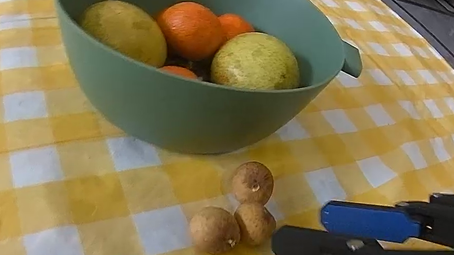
What's the actual width across the brown fruit at pixel column 215, row 229? 0.025 m
how far away is the larger yellow-green round fruit at pixel column 123, row 26 from the bowl at pixel column 175, row 113 0.079 m
Would you say the larger yellow-green round fruit at pixel column 123, row 26 or the bowl is farther from the camera? the larger yellow-green round fruit
